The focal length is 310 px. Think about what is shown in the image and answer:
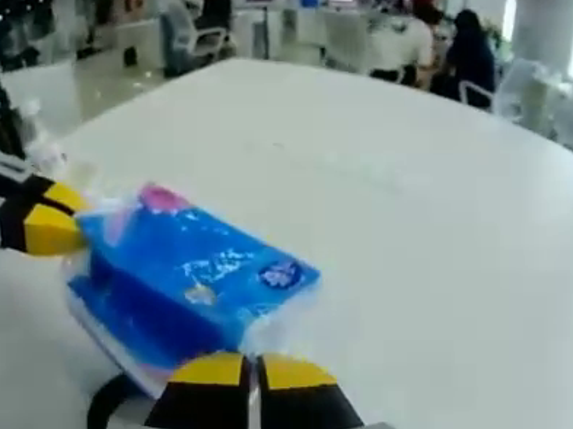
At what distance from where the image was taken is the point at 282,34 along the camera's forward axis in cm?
365.5

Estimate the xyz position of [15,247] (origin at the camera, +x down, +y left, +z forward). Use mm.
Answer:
(19, 156, 128)

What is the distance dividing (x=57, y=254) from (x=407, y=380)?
11.40 inches

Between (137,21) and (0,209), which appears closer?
(0,209)

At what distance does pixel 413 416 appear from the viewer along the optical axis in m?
0.208

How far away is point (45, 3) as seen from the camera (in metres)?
2.995

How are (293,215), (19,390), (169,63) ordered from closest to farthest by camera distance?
1. (19,390)
2. (293,215)
3. (169,63)

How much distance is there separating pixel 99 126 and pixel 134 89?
3308 mm

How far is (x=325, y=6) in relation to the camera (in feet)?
8.939

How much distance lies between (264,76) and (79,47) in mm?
5097

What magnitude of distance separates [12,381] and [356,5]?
3.567 meters

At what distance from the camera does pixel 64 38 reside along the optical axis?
355.2cm

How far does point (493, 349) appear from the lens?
251 millimetres

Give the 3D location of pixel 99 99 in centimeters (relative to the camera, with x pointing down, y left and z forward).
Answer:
(-144.1, 226.0, 313.4)

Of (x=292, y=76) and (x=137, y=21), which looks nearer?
(x=292, y=76)

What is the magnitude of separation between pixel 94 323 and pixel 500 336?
372mm

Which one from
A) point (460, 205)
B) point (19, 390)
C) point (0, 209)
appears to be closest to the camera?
point (0, 209)

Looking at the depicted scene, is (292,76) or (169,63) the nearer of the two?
(292,76)

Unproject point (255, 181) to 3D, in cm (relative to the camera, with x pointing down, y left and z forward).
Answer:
(-4.9, 4.5, 45.5)

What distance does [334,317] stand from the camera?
0.288 m

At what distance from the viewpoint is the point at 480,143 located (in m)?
0.621

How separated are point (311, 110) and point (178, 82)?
1.532 feet

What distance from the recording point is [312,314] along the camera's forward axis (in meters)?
0.290
